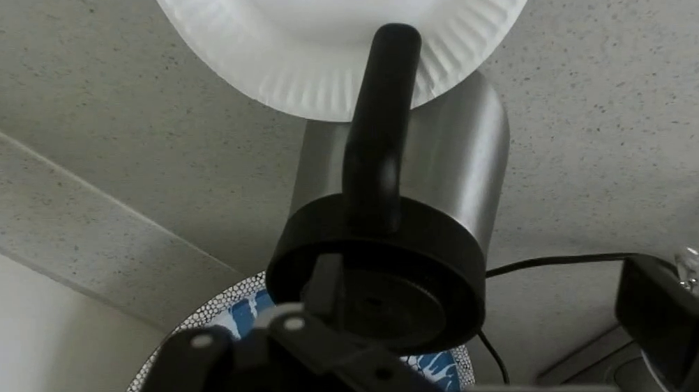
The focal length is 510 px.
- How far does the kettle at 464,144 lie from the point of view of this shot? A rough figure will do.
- Around 319 mm.
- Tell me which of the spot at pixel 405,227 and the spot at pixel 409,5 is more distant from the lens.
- The spot at pixel 409,5 is further away.
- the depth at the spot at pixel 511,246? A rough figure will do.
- 506 mm.
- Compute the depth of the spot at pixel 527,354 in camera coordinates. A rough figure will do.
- It's 665 mm away.
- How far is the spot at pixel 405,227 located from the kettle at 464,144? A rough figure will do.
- Roughly 87 mm.
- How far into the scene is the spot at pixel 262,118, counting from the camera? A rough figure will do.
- About 453 mm from the camera.
